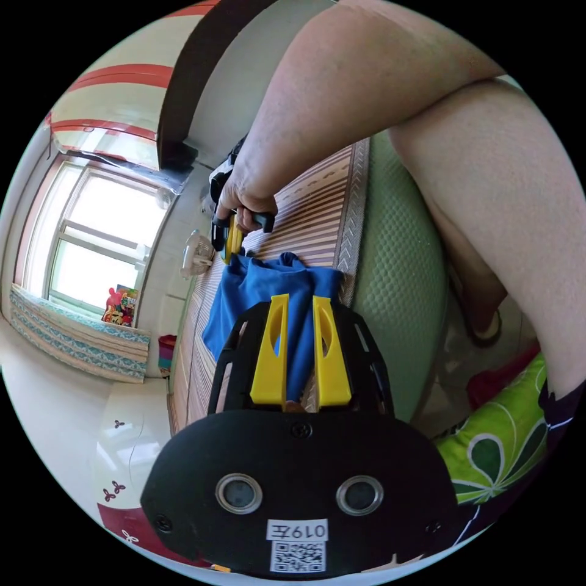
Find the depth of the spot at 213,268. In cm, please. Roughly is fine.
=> The distance from the camera to the spot at 213,268 is 128 centimeters.
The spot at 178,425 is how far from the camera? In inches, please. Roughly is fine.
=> The distance between the lens and the spot at 178,425 is 54 inches.
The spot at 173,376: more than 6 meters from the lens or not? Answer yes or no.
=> no
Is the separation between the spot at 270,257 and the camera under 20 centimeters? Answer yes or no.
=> no
